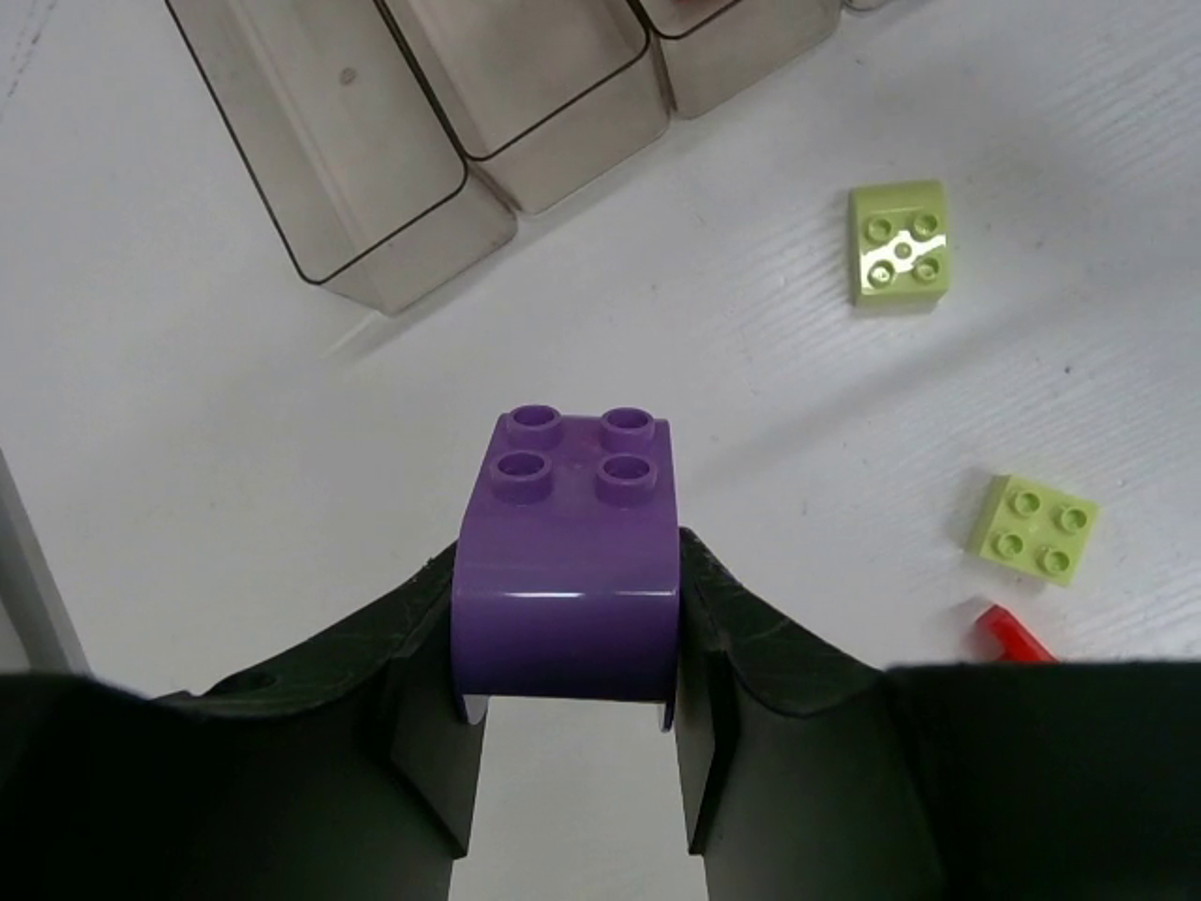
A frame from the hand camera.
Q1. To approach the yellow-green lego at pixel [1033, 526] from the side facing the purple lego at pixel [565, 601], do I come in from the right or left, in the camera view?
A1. left

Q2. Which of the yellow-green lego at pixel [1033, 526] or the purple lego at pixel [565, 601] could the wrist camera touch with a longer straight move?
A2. the yellow-green lego

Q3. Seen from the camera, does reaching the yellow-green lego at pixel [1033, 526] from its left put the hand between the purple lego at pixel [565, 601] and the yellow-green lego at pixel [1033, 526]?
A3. yes

